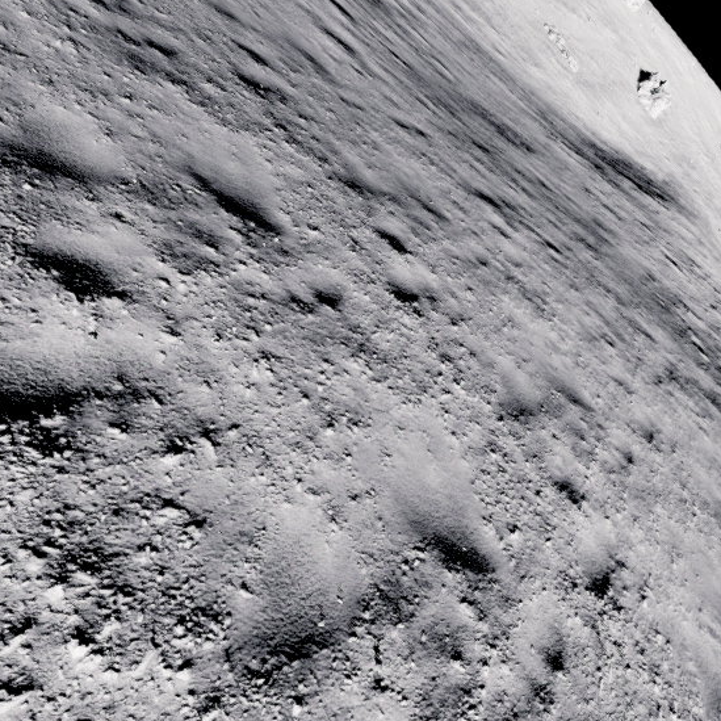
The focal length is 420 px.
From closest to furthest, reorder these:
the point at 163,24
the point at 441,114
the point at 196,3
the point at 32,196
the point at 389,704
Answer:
the point at 389,704 → the point at 32,196 → the point at 163,24 → the point at 196,3 → the point at 441,114

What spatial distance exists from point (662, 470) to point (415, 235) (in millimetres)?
6065

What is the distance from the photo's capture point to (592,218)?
628 inches

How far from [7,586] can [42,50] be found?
4.82 m

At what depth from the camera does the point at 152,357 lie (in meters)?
3.14

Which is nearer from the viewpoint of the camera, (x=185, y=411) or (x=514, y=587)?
(x=185, y=411)

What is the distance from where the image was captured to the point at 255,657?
8.58ft

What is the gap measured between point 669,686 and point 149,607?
565 centimetres

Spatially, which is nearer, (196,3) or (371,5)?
(196,3)

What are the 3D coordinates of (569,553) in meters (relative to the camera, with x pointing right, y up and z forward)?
(2.39, -2.20, 4.88)

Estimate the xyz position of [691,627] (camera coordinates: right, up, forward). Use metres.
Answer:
(4.34, -3.48, 5.62)

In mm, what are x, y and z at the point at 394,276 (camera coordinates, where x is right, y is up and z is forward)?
(466, 1153, 5653)

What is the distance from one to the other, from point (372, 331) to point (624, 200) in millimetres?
26537

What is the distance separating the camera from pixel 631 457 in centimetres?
704

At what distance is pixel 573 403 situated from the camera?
6.78 metres

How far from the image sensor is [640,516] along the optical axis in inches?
246

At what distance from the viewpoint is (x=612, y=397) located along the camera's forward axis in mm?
7848

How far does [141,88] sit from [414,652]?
6143 mm

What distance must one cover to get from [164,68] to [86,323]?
404 cm

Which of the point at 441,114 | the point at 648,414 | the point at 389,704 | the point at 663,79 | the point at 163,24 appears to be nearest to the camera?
the point at 389,704

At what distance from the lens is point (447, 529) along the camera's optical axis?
3986 millimetres

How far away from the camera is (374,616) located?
3.18m

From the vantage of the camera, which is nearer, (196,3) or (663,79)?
(196,3)
